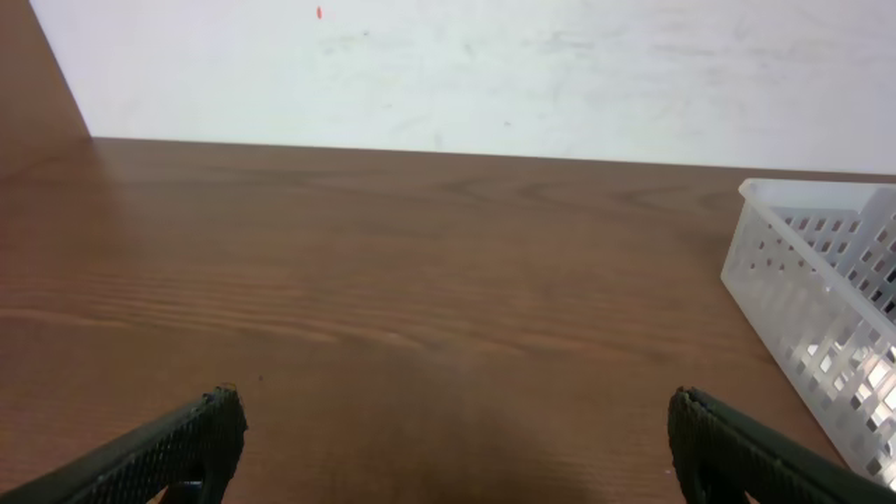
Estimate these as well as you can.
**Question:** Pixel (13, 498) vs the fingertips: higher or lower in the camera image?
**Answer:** lower

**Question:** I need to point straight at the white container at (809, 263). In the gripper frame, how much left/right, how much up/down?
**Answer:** 0.220 m right, 0.056 m down

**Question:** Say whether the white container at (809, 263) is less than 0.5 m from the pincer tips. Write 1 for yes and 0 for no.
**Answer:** 1

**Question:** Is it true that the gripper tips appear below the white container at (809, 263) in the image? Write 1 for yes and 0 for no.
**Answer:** 1

